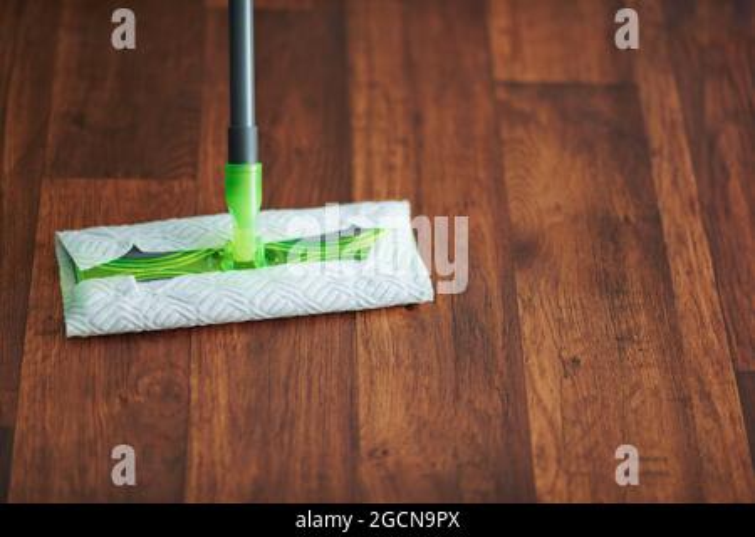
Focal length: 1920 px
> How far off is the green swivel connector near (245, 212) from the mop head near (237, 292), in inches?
about 2.2 in
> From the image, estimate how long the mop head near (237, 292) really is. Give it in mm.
about 254 mm
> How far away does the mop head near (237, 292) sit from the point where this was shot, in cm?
about 135.0 cm
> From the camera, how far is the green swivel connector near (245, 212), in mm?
about 1343 mm
